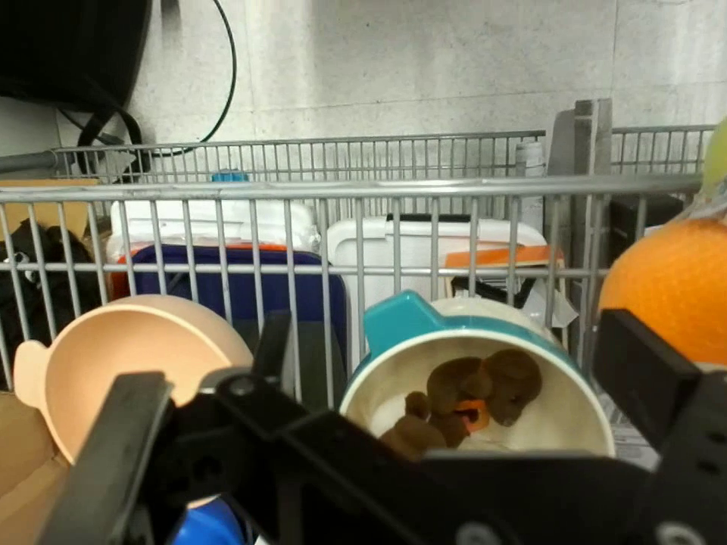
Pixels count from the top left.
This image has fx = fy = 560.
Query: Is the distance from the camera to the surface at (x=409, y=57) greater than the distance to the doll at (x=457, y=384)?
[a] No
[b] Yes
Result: [b]
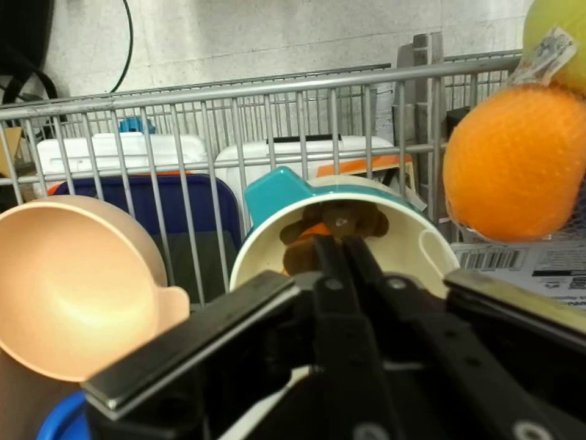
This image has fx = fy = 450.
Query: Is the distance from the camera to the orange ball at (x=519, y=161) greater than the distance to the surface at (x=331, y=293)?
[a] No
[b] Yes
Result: [b]
